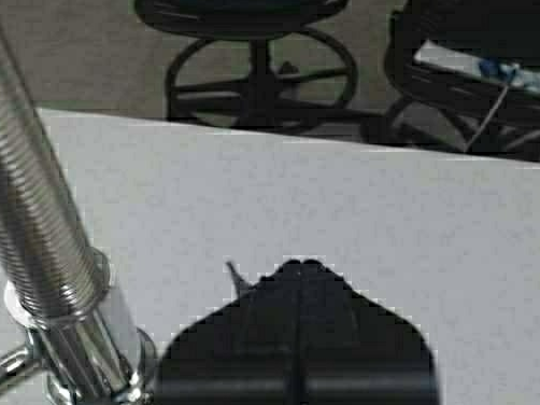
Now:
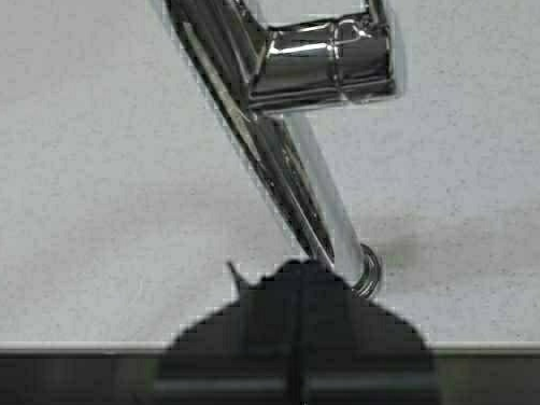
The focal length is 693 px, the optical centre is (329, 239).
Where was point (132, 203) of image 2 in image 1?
out of view
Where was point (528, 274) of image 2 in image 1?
out of view
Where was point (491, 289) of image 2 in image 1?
out of view
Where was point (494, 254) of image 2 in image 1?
out of view
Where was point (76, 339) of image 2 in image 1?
out of view
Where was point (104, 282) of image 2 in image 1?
out of view
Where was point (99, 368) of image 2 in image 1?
out of view
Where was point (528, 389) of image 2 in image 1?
out of view
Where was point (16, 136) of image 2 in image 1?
out of view
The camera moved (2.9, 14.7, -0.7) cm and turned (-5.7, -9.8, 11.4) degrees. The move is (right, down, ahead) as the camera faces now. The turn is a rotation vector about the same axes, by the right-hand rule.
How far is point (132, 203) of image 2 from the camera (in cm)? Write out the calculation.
Match in image 1: out of view, so can't triangulate
Depth ≈ 54.3 cm
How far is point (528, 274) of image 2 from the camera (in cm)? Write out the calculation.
Match in image 1: out of view, so can't triangulate
Depth ≈ 42.0 cm
